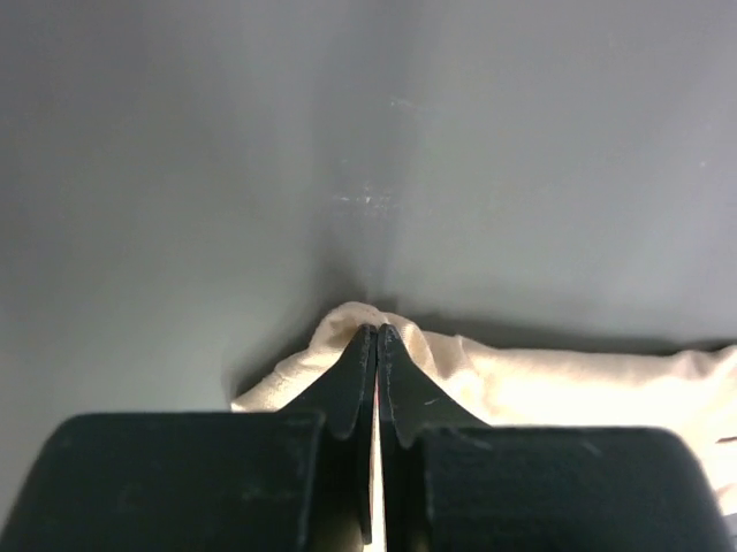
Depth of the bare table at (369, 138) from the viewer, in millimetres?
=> 131
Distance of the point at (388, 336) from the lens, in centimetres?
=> 13.1
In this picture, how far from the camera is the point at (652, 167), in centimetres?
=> 17.1
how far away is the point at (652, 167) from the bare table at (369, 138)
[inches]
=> 4.6
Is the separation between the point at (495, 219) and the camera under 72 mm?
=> nope
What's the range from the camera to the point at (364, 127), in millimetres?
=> 129
